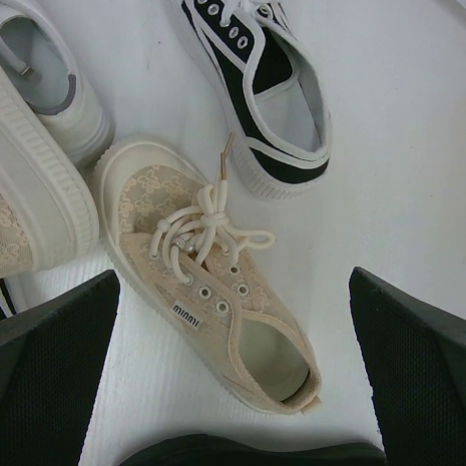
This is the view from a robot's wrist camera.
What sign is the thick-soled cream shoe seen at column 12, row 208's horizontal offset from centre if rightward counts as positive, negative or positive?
negative
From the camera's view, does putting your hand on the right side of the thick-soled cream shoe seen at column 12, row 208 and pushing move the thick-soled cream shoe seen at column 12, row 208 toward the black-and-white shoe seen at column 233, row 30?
no
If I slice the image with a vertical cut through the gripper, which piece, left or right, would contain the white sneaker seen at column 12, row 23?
left
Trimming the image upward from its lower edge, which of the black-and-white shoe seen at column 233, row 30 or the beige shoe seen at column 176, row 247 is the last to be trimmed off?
the black-and-white shoe
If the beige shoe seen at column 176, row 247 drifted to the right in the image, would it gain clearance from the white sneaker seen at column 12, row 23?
yes
